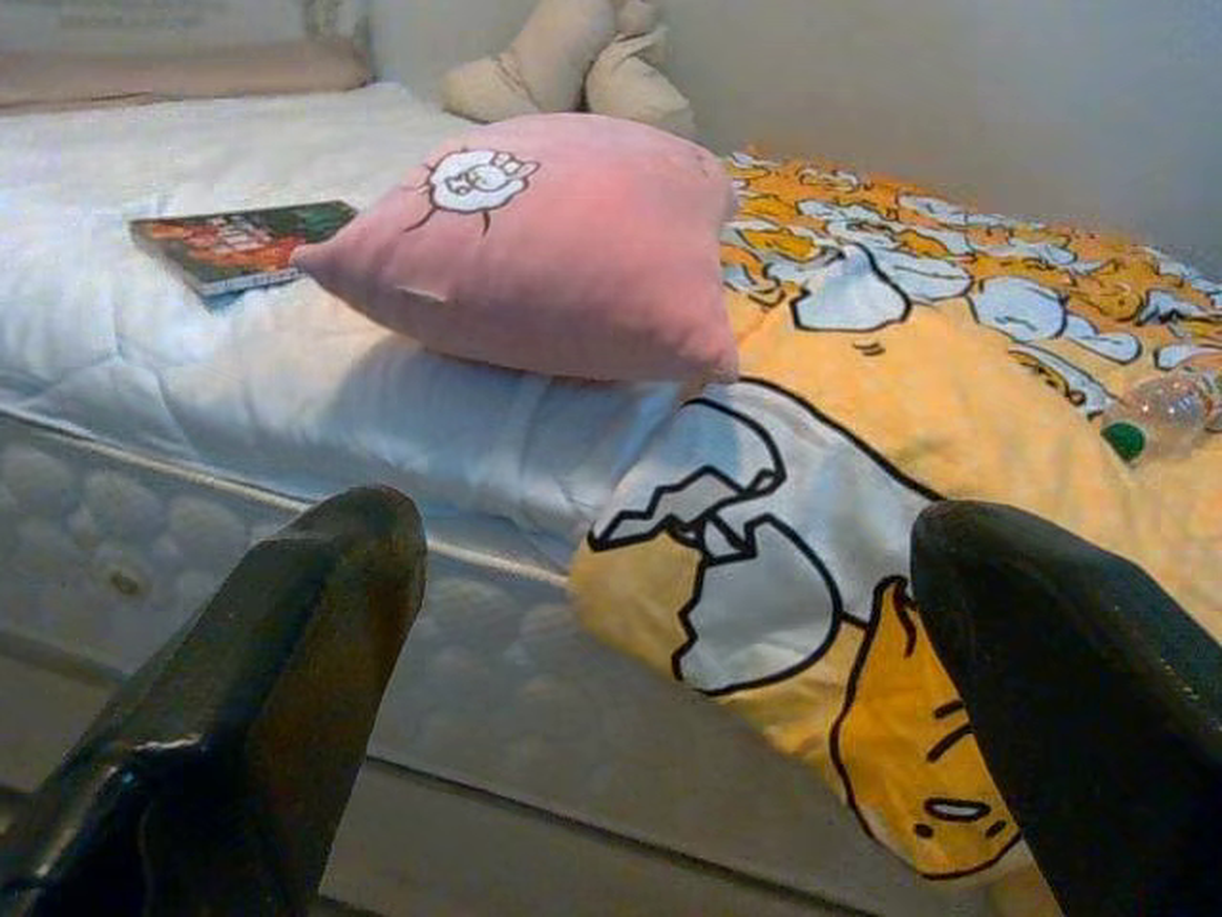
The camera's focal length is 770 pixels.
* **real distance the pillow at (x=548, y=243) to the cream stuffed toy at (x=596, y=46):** 110.1 cm
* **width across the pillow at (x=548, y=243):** 25.5 cm
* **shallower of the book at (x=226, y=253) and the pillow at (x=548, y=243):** the pillow
